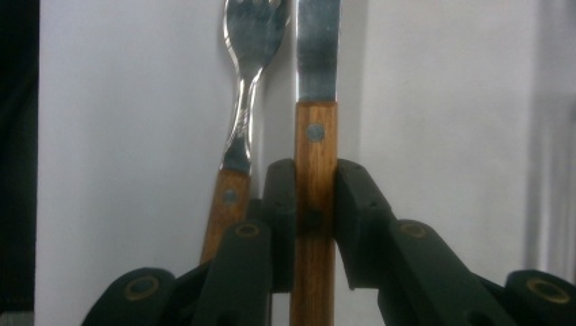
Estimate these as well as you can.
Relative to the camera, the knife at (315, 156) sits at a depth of 0.090 m.
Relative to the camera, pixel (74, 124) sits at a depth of 0.121 m.
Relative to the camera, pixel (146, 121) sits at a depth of 0.124 m.
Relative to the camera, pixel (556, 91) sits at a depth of 0.139 m.
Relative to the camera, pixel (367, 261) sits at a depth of 0.074 m.
